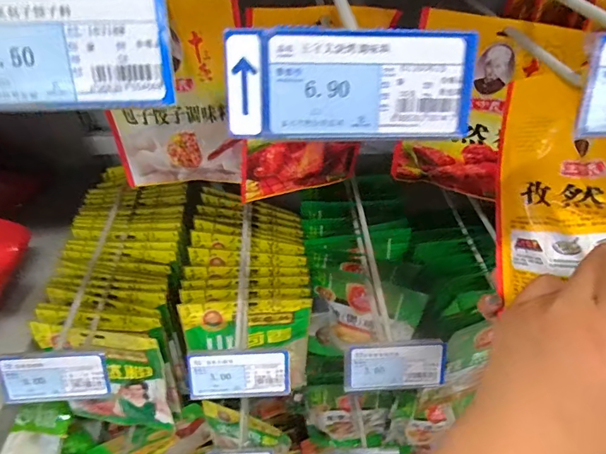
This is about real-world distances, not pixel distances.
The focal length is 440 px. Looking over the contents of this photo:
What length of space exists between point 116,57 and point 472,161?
1.035ft

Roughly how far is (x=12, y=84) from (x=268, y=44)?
0.094 metres

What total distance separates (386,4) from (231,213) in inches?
12.07

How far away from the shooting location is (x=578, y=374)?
20.7cm

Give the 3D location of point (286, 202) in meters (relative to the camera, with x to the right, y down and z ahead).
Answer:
(-0.020, -0.032, 0.563)

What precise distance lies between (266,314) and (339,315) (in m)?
0.102

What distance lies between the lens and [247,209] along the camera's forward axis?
548mm

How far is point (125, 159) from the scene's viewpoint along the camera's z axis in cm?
40.2

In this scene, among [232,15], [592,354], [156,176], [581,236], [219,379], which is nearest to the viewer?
[592,354]

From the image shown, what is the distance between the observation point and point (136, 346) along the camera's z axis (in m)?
0.419

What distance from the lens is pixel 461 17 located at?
0.315m

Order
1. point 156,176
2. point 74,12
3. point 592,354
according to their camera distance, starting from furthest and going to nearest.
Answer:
point 156,176 > point 592,354 > point 74,12

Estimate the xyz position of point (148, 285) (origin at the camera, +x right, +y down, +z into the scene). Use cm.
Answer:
(-16.0, 6.1, 45.6)

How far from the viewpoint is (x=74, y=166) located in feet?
2.162

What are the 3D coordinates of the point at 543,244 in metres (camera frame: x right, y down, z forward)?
(0.150, 0.011, 0.276)

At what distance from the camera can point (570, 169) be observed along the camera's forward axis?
0.844 ft

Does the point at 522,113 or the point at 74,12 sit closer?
the point at 74,12

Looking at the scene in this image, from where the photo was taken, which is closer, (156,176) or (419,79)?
(419,79)

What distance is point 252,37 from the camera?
0.535ft

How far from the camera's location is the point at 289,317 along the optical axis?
468 mm

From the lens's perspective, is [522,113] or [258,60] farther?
[522,113]

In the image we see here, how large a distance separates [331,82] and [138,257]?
0.382 metres

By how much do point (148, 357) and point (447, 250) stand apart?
0.344 metres
